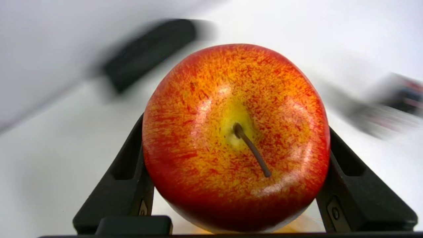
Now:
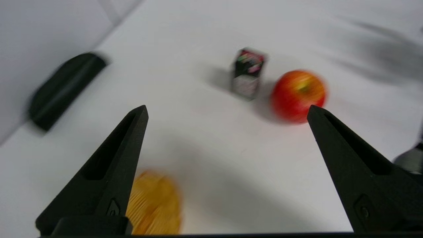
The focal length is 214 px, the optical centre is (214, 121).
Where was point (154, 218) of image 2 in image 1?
out of view
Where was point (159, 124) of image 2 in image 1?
hidden
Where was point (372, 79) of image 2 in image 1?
out of view
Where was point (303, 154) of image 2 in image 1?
out of view
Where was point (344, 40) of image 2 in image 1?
out of view
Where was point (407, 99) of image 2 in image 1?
out of view
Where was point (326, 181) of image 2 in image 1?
out of view
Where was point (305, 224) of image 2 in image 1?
out of view
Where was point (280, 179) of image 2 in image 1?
out of view
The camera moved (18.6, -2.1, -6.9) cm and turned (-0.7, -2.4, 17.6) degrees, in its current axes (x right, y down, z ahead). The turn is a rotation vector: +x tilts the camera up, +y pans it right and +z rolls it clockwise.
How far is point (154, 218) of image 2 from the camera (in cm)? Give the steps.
Same point in image 1: out of view, so can't triangulate
Depth by eye ≈ 28.3 cm
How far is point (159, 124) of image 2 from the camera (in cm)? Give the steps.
Same point in image 1: hidden, so can't triangulate
Depth by eye ≈ 37.3 cm
